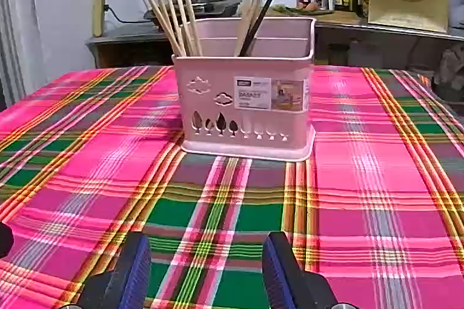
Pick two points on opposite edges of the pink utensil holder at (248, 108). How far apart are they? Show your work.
Actual span ~ 13.7 cm
Edge pixels: (178, 89), (308, 89)
Span in pixels = 308 - 178 = 130 px
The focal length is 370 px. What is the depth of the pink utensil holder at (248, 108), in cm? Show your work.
Depth = focal length * actual span / span in pixels = 370 * 13.7 / 130 = 39.0 cm
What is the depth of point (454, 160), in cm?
34.7
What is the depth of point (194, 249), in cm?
27.6
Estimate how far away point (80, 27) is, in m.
1.423
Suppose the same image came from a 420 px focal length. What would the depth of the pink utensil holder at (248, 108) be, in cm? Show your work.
Depth = focal length * actual span / span in pixels = 420 * 13.7 / 130 = 44.3 cm
